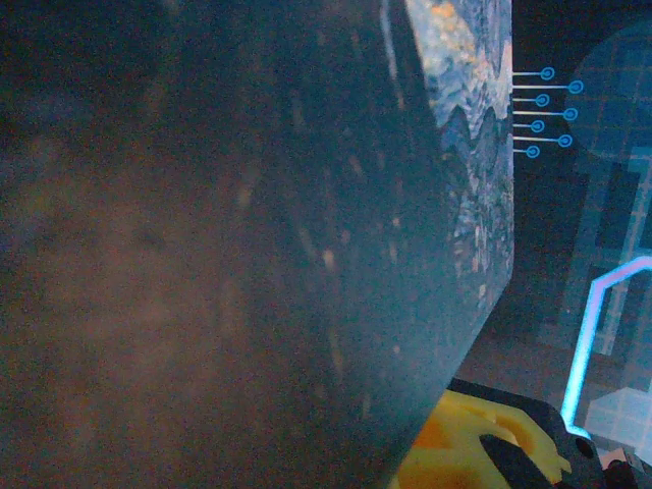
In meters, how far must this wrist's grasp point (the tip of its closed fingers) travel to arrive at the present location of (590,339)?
0.639

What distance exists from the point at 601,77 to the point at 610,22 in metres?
0.069

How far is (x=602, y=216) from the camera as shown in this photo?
55.8 cm

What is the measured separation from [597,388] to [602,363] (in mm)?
41

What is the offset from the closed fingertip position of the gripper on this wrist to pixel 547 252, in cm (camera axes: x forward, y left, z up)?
(50.5, -33.5, 2.2)

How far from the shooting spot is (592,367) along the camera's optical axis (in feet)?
1.930

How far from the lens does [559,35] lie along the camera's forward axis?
55.4 cm

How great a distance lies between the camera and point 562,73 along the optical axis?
559mm

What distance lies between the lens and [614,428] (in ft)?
1.923

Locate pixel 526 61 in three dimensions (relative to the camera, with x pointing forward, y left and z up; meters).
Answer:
(0.578, -0.295, 0.268)

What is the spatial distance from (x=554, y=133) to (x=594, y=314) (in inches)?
10.68

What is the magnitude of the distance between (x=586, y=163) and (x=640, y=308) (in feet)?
0.712

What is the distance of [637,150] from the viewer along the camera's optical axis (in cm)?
53.0

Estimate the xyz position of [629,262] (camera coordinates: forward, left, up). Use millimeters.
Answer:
(550, -426, -26)

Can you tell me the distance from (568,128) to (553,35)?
13.4 centimetres

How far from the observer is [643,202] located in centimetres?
53.4

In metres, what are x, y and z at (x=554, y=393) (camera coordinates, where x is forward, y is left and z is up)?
(0.618, -0.360, -0.236)

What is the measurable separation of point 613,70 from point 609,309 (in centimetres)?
33.2

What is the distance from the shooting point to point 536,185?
593 millimetres

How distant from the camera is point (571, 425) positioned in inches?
24.17
